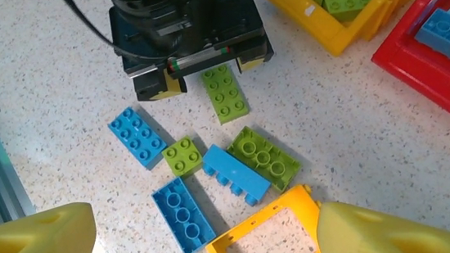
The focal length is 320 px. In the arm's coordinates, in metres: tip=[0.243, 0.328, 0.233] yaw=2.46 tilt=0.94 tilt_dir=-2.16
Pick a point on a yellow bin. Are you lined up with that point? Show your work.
Yellow bin: at (330, 34)
Going straight down, the gripper lands at: (239, 247)
Error right in the picture ≈ 0.107 m
Error up in the picture ≈ 0.192 m
Picture right, in the arm's axes = (cos(yaw), sin(yaw)) = (cos(2.46), sin(2.46)) = (-0.777, 0.630)
Picture up, in the arm's axes = (-sin(yaw), cos(yaw)) = (-0.630, -0.777)
Move = error right × picture right + error up × picture up = 0.107 × (-0.777, 0.630) + 0.192 × (-0.630, -0.777) = (-0.204, -0.082) m
Goal = tip + move = (0.243, 0.328) + (-0.204, -0.082) = (0.039, 0.246) m
Distance to move = √((-0.204)² + (-0.082)²) = 0.220 m
Lined up (within 0.02 m)? 0.220 ≥ 0.02, so no
